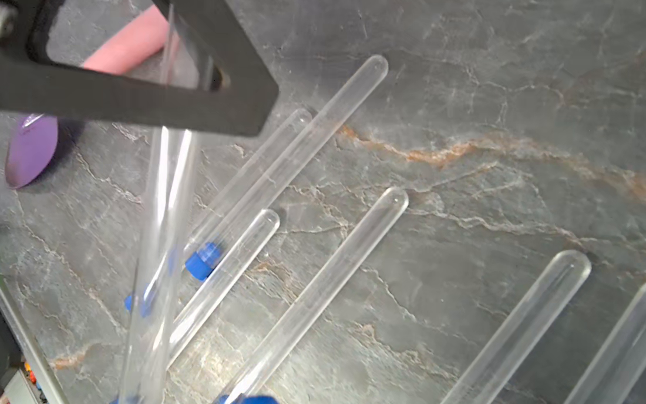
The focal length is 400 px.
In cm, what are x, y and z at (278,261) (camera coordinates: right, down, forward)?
(-2.7, 3.3, 22.8)

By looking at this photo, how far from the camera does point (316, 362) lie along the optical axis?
20.6 cm

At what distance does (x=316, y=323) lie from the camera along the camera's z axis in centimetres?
21.2

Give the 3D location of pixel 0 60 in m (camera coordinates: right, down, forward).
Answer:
(-0.056, -0.023, 0.062)

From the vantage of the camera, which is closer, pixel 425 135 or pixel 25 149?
pixel 425 135

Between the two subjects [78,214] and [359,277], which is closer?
[359,277]

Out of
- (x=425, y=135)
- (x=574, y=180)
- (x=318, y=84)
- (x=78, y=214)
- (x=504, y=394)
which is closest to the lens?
(x=504, y=394)

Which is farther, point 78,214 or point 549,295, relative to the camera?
point 78,214

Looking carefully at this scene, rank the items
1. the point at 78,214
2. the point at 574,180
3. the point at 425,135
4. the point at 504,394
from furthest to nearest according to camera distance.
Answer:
the point at 78,214
the point at 425,135
the point at 574,180
the point at 504,394

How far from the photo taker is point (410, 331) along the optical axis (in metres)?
0.200

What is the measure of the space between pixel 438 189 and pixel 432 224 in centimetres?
1.8

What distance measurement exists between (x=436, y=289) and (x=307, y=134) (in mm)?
110

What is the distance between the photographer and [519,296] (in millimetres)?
195

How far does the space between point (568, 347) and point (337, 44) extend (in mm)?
192

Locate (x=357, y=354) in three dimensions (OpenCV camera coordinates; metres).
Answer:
(0.017, 0.073, 0.203)

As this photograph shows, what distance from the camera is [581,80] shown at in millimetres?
217

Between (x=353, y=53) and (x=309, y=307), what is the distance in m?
0.144

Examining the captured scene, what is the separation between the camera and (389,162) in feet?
0.749

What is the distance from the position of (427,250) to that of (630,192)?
8.4cm

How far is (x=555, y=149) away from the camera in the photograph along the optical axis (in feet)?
0.690

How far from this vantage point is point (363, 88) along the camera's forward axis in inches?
9.66

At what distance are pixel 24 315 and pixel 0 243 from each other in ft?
0.235

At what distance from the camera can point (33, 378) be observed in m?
0.254
